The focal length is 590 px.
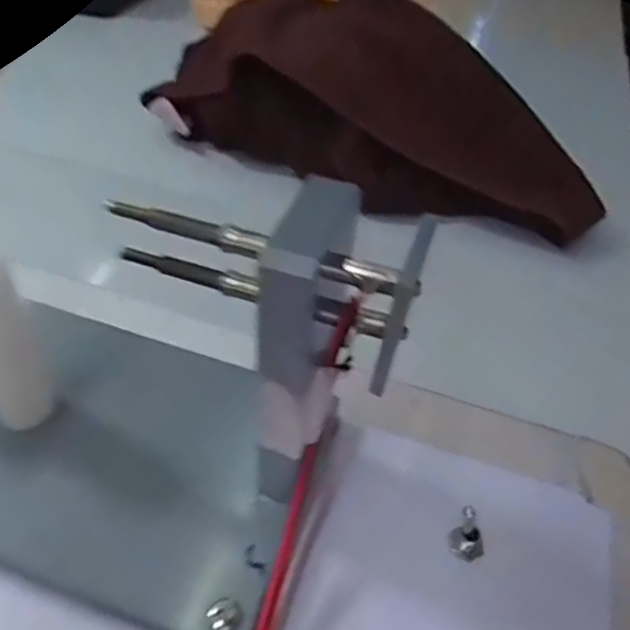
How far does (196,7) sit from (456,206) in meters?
0.36

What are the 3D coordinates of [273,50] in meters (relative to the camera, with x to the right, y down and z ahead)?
(-0.026, -0.167, 0.370)

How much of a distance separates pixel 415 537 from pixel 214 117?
0.32 metres

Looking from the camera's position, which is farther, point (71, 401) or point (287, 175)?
point (287, 175)

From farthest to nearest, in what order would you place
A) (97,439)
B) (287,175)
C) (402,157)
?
(287,175) > (402,157) > (97,439)

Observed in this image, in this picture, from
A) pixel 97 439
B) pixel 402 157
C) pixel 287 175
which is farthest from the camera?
pixel 287 175

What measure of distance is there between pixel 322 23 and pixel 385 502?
322 millimetres

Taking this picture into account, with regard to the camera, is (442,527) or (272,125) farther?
(272,125)

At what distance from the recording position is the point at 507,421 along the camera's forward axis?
177 millimetres

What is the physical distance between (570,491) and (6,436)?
0.15 meters

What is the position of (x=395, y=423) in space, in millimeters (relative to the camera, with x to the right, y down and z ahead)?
(23, 32, 173)

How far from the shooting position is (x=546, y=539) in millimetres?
152

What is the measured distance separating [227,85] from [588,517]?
0.31 m

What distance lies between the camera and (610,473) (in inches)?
6.49

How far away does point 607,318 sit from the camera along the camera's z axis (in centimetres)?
31.3

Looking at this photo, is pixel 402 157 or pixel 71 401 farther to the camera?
pixel 402 157

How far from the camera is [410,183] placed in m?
0.35

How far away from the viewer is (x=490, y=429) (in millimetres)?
174

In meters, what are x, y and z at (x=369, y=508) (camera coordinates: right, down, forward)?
(0.014, 0.050, 0.154)

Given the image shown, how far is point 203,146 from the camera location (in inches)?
15.84

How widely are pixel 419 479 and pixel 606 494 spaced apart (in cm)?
5.0

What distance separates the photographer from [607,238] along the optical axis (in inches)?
13.56

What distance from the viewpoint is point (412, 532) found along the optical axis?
0.491 ft
